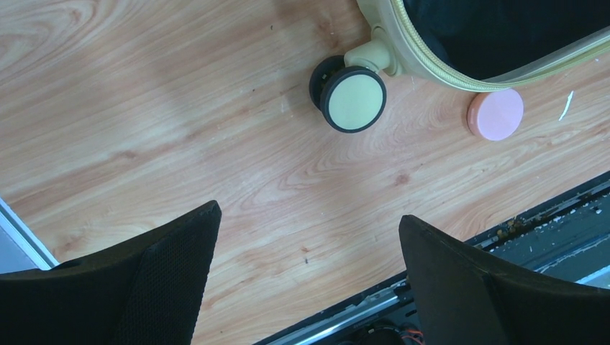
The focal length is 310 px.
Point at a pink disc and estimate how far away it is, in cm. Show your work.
Pixel: (496, 107)
Edge pixels: (467, 115), (522, 115)
Apparent size = 522 - 467 = 55 px
Physical size ~ 5.9 cm
Depth = focal length * physical size / apparent size = 310 * 5.9 / 55 = 33.3 cm
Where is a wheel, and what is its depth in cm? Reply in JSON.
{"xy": [348, 95], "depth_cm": 24.4}
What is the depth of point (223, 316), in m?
0.349
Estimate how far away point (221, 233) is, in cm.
31.8
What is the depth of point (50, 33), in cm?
24.0
